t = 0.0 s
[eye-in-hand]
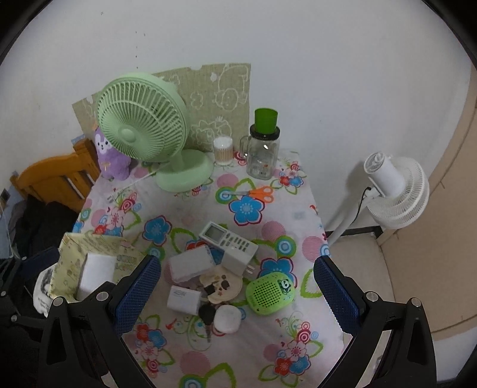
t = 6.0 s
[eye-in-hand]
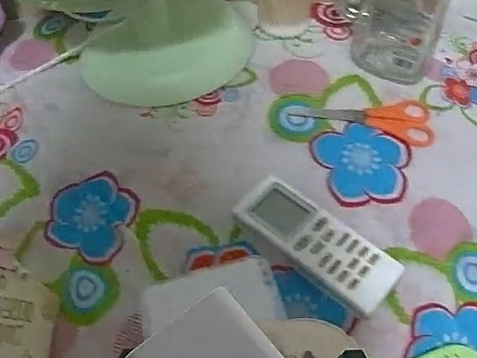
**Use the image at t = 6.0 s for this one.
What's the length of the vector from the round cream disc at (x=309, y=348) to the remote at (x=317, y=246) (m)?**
0.069

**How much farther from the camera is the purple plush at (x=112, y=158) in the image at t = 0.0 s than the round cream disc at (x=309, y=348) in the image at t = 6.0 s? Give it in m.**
0.156

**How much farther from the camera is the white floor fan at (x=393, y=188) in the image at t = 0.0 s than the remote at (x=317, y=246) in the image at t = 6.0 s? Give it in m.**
0.127

